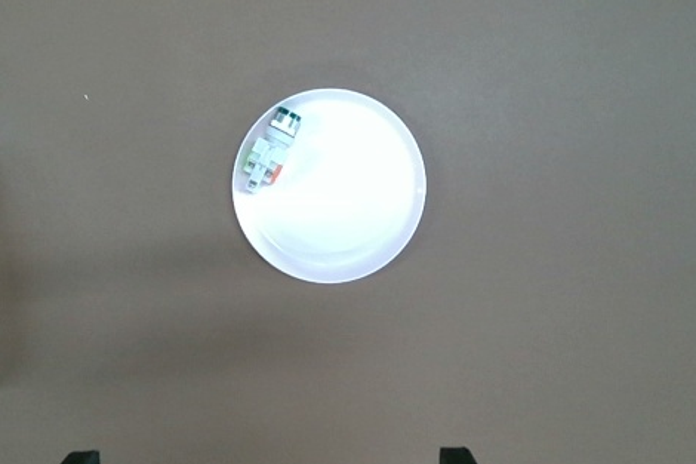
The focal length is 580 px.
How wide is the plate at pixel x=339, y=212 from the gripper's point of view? 18.5 centimeters
